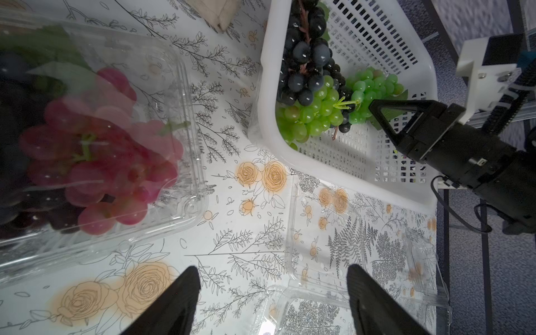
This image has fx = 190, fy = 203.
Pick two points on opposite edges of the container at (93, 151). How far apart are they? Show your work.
Real span ≈ 18.2 cm
Edges: (103, 28), (103, 255)
Span in the image = 255 - 28 = 227 px
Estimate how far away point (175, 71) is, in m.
0.20
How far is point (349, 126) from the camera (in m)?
0.30
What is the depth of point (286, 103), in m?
0.22
